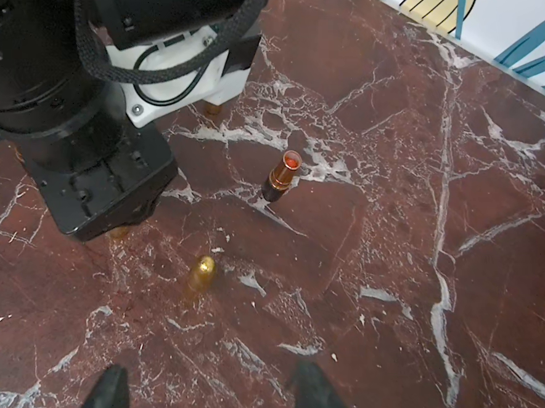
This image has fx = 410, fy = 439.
The spot at (81, 77) is less than 70 millimeters from camera, true? Answer: Nope
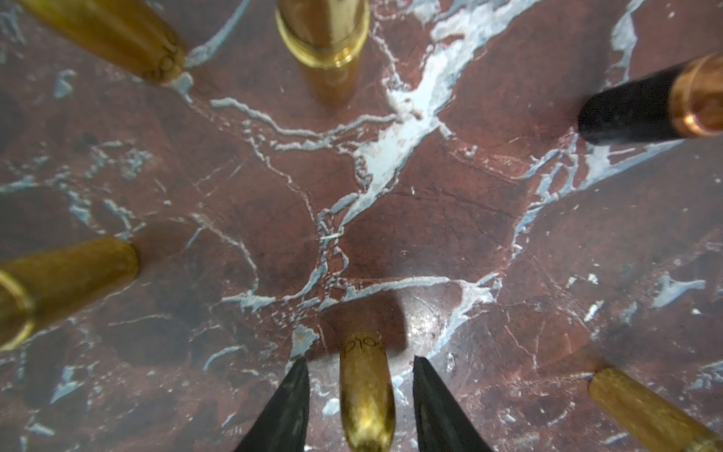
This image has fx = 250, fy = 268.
The spot at (598, 203) is less than 210 millimeters from camera, true? Answer: Yep
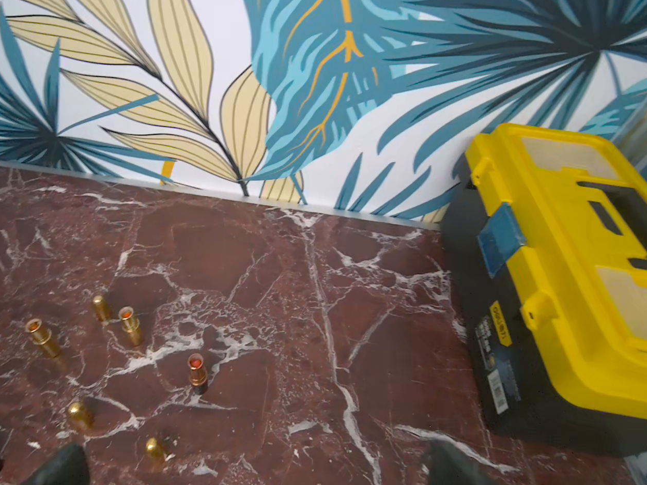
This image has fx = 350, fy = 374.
The spot at (528, 109) is less than 900 millimeters from camera, true? Answer: Yep
